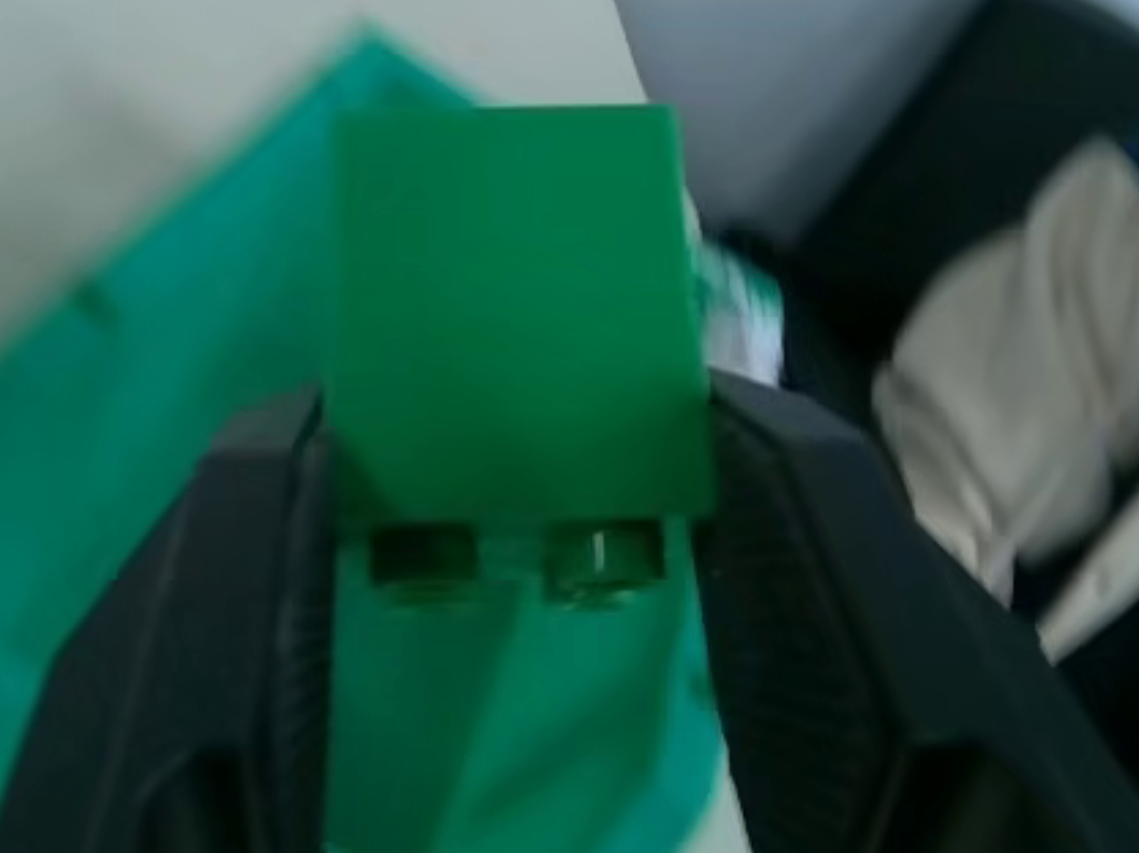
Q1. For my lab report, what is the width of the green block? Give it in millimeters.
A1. 31 millimetres.

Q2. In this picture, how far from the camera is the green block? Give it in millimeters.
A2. 91 millimetres.

